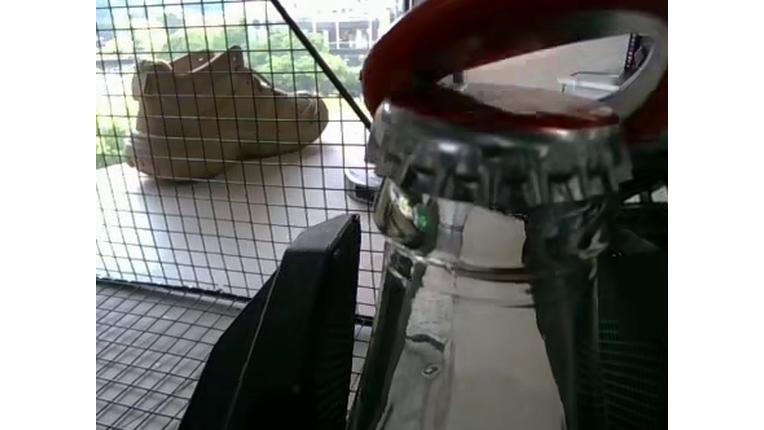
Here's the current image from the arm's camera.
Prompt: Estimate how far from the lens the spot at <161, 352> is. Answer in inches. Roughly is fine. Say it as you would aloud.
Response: Twelve inches.

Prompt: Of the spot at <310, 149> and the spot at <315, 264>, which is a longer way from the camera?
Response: The spot at <310, 149>.

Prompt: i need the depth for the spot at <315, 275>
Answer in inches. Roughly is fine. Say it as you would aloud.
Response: Three inches.

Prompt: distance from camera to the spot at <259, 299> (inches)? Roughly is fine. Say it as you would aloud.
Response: Three inches.

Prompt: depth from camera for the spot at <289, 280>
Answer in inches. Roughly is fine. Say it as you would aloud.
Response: Three inches.

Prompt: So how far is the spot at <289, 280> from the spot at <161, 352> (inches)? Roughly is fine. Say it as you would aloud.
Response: Ten inches.

